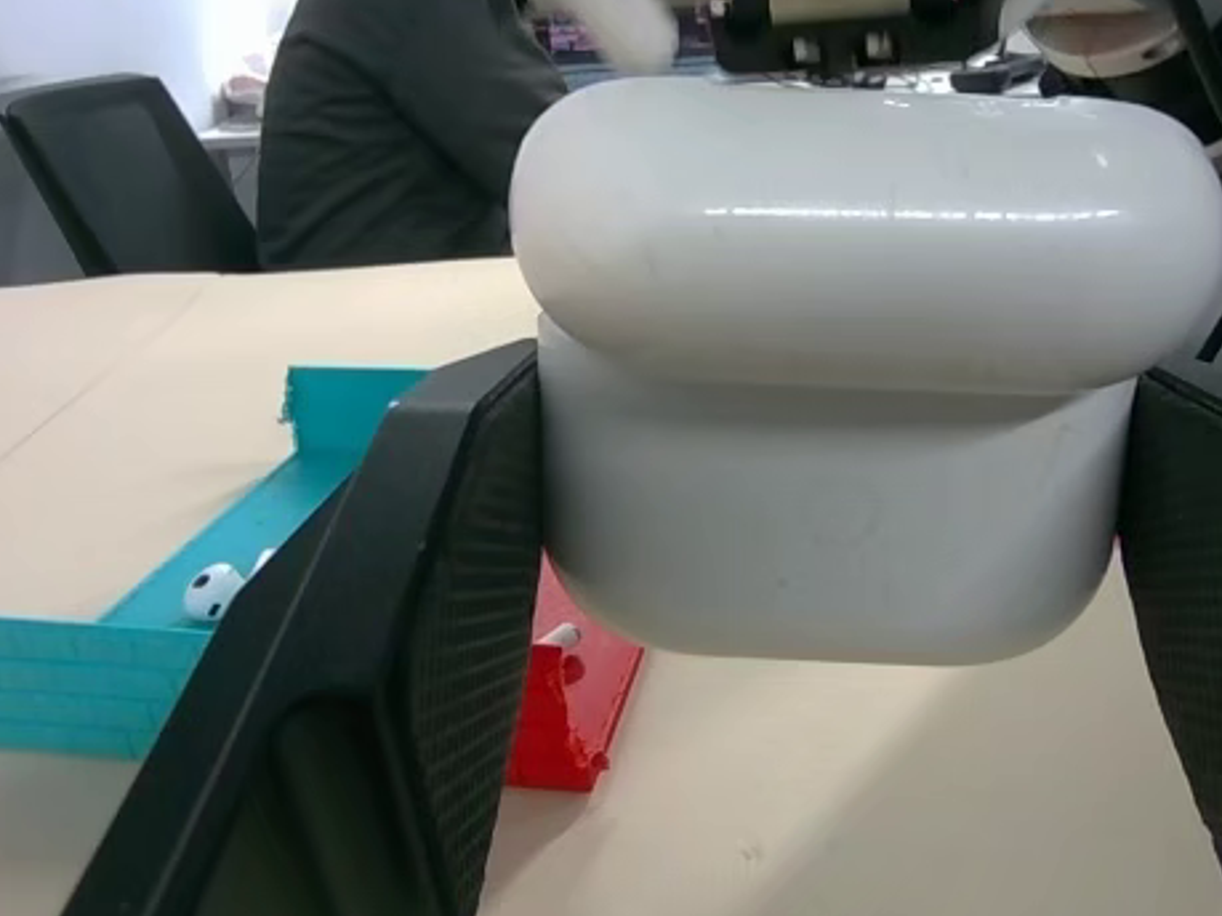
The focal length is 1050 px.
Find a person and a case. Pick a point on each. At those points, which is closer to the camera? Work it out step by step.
Person: pixel (411, 67), depth ≈ 92.5 cm
Case: pixel (866, 360), depth ≈ 7.6 cm
Comparison: 7.6 < 92.5
Closer: case
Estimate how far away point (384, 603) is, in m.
0.061
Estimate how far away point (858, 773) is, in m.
0.231
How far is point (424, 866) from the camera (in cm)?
6.5
